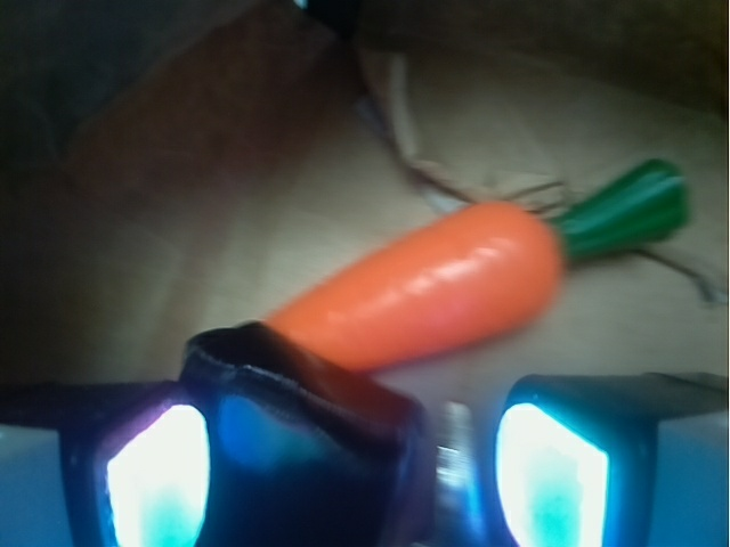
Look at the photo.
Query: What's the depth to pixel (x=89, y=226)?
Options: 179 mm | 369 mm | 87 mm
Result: 87 mm
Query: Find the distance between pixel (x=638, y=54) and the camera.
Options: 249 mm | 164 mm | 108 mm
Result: 108 mm
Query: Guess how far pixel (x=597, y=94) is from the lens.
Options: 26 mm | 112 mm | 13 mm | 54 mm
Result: 112 mm
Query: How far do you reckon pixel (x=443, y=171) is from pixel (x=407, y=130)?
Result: 15 mm
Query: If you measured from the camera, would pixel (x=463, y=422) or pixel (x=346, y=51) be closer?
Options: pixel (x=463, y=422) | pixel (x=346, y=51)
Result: pixel (x=463, y=422)
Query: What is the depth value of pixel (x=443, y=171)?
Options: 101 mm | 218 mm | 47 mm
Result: 101 mm
